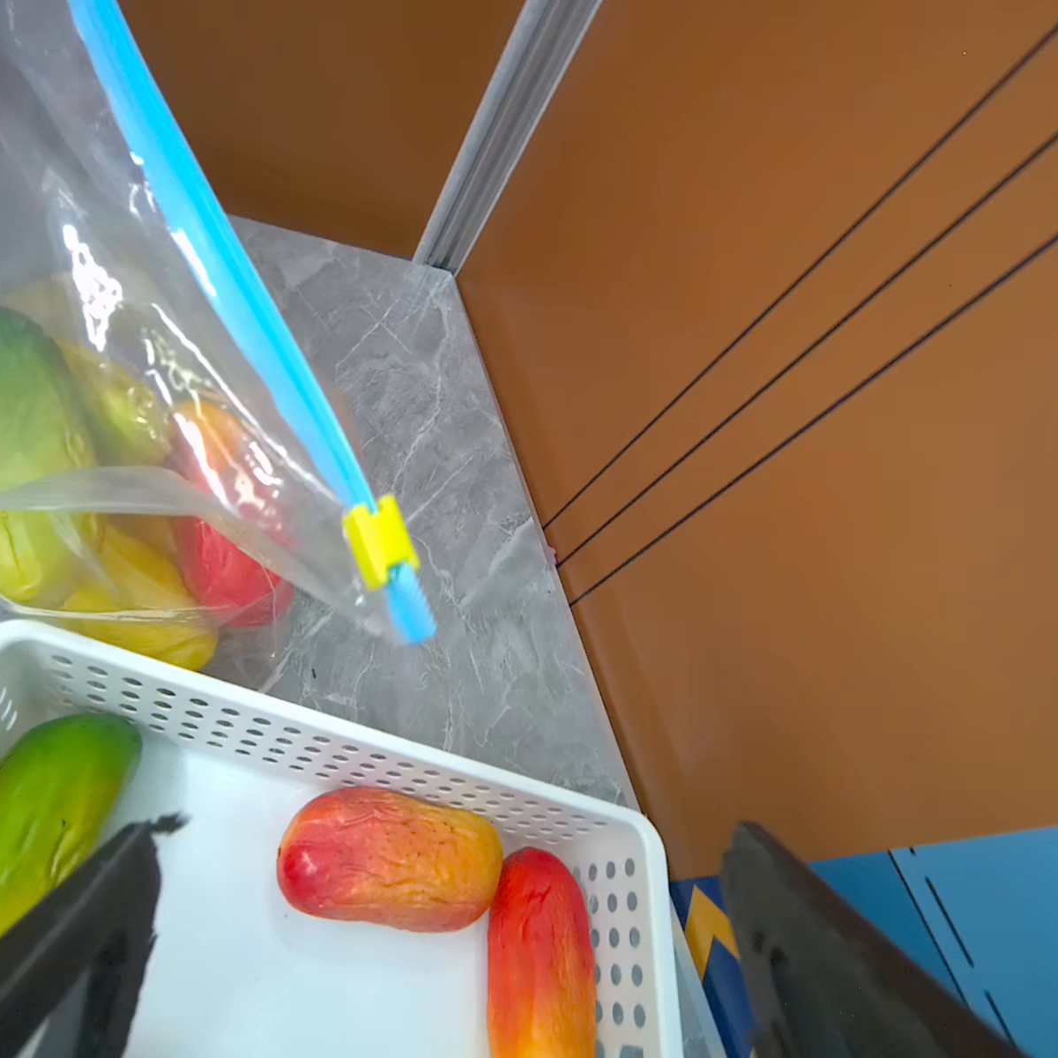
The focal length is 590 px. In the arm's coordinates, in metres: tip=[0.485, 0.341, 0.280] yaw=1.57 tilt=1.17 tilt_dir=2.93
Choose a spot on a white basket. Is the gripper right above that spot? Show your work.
White basket: at (279, 982)
Where the gripper would land: (200, 949)
Error right in the image: about 0.040 m
Error up in the image: about -0.011 m
Image right, in the arm's axes = (cos(yaw), sin(yaw)) = (cos(1.57), sin(1.57)) = (0.001, 1.000)
Image up, in the arm's axes = (-sin(yaw), cos(yaw)) = (-1.000, 0.001)
Move = error right * image right + error up * image up = 0.040 * (0.001, 1.000) + (-0.011) * (-1.000, 0.001) = (0.011, 0.040) m
Goal = tip + move = (0.485, 0.341) + (0.011, 0.040) = (0.496, 0.381) m
Distance to move = sqrt(0.011^2 + 0.040^2) = 0.041 m
Lined up (within 0.02 m)? 0.041 >= 0.02, so no
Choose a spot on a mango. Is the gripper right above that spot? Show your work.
Mango: at (380, 857)
Where the gripper would land: (200, 949)
Error right in the image: about 0.068 m
Error up in the image: about 0.034 m
Image right, in the arm's axes = (cos(yaw), sin(yaw)) = (cos(1.57), sin(1.57)) = (0.001, 1.000)
Image up, in the arm's axes = (-sin(yaw), cos(yaw)) = (-1.000, 0.001)
Move = error right * image right + error up * image up = 0.068 * (0.001, 1.000) + 0.034 * (-1.000, 0.001) = (-0.034, 0.068) m
Goal = tip + move = (0.485, 0.341) + (-0.034, 0.068) = (0.451, 0.409) m
Distance to move = sqrt((-0.034)^2 + 0.068^2) = 0.076 m
Lined up (within 0.02 m)? 0.076 >= 0.02, so no
